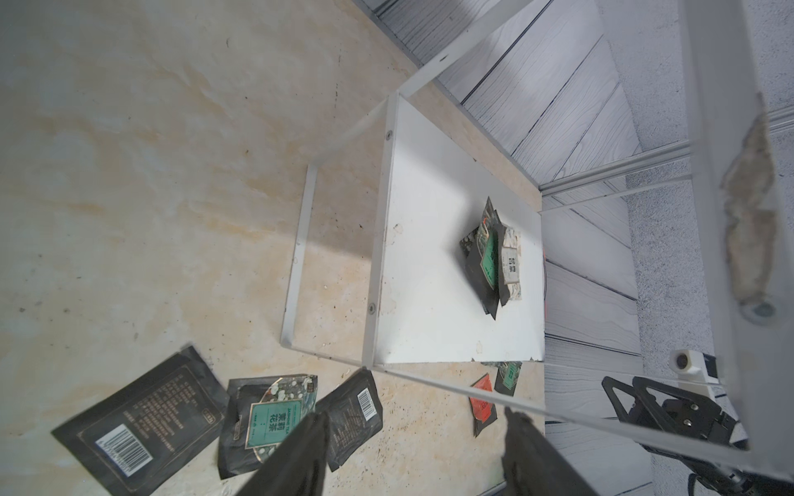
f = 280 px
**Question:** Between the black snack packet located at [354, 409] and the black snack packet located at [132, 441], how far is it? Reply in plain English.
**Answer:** Best guess: 201 millimetres.

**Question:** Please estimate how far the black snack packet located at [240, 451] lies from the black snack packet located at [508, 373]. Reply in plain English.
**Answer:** Close to 527 millimetres.

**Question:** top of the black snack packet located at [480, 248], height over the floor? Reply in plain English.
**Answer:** Its top is 178 millimetres up.

